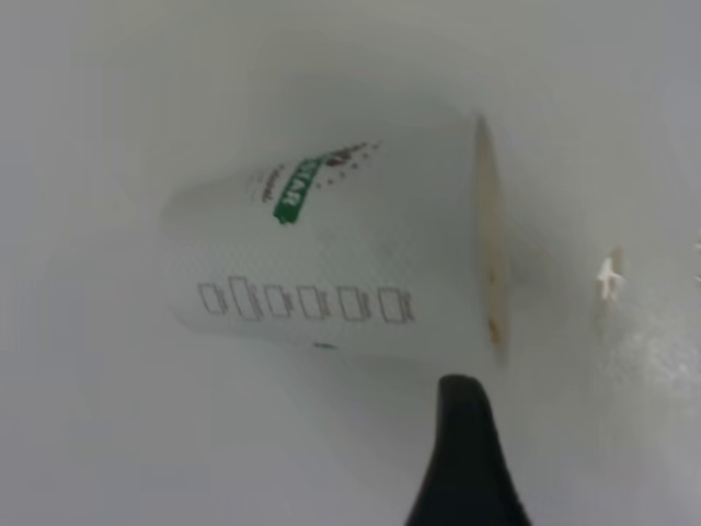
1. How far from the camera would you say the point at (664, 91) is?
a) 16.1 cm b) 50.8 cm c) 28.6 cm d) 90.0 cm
c
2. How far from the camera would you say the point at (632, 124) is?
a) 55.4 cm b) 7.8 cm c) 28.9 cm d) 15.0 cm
c
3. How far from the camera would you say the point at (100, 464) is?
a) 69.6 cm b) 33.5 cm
b
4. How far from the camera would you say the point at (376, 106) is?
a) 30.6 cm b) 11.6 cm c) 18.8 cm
a
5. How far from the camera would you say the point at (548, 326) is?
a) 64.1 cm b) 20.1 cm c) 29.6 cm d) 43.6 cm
c
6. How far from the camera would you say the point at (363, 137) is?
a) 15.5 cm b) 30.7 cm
b
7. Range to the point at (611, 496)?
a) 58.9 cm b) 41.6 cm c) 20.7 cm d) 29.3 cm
d
